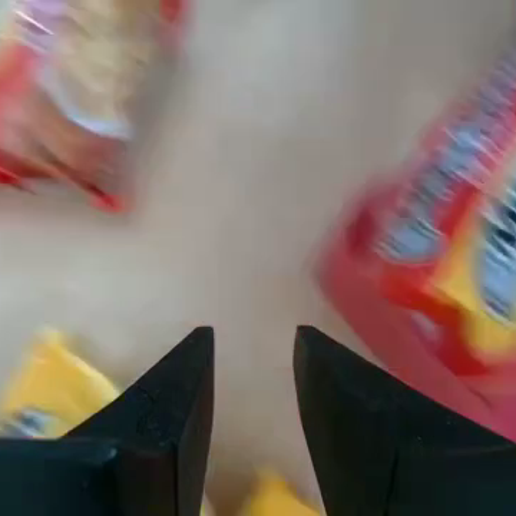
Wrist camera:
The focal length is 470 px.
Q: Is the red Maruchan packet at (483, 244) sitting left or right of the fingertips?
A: right
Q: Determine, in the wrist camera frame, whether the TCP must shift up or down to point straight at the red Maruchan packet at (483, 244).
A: up
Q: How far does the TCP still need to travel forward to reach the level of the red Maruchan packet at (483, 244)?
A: approx. 0.8 inches
